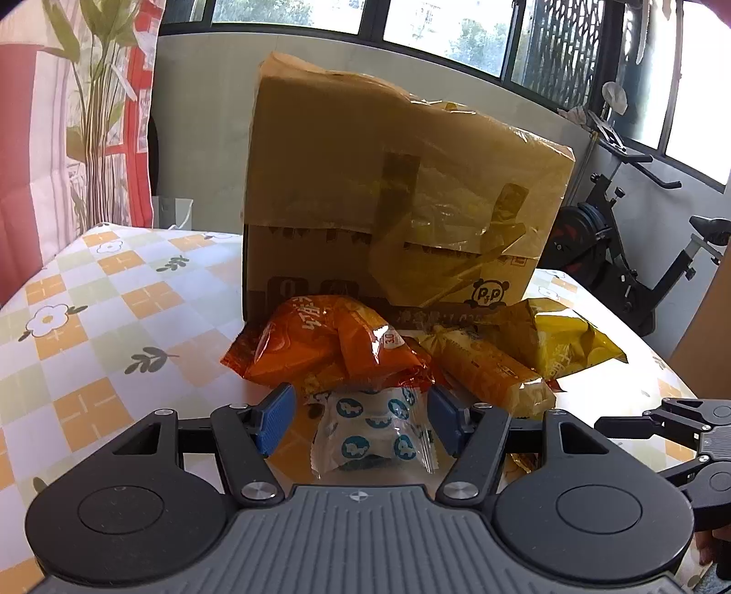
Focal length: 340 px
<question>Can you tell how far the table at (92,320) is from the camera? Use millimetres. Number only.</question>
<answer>258</answer>
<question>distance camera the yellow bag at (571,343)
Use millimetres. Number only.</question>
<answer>256</answer>
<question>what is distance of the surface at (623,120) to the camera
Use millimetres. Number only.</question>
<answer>1355</answer>
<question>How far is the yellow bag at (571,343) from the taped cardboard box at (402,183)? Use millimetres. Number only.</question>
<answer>197</answer>
